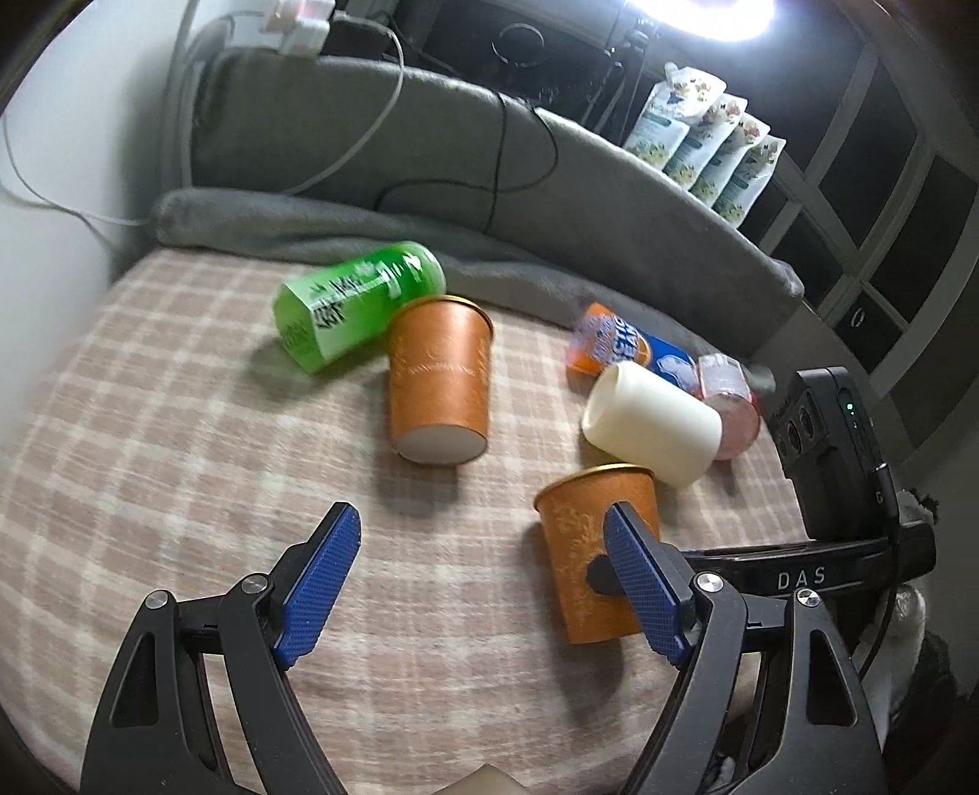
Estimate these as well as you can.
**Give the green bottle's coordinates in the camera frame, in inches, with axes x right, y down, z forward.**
(-3.5, -2.2, 8.0)

